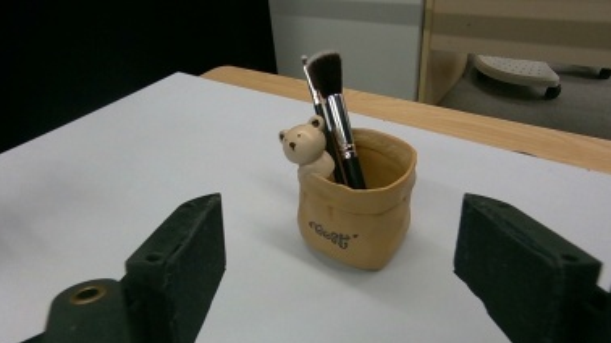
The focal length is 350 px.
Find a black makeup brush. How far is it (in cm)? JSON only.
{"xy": [325, 60], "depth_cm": 24.1}
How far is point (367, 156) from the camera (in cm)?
26.3
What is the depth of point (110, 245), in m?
0.30
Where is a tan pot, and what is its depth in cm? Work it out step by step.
Pixel: (354, 222)
Edge pixels: (300, 190), (409, 205)
Span in pixels = √((409 − 300)² + (205 − 190)²) = 110 px
Actual span ≈ 7.3 cm
Depth = focal length × actual span ÷ span in pixels = 350 × 7.3 ÷ 110 = 23.2 cm
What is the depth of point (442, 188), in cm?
31.2
